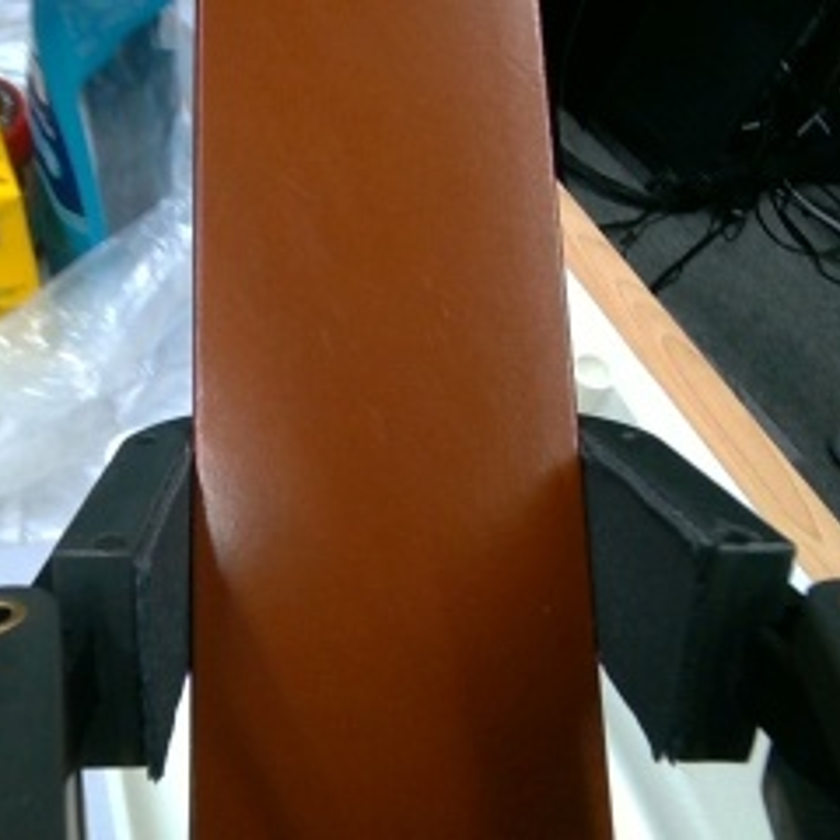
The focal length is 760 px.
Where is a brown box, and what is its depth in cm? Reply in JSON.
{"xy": [383, 421], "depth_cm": 8.8}
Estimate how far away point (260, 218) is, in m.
0.091
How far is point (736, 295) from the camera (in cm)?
148.5
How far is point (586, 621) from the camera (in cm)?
8.5
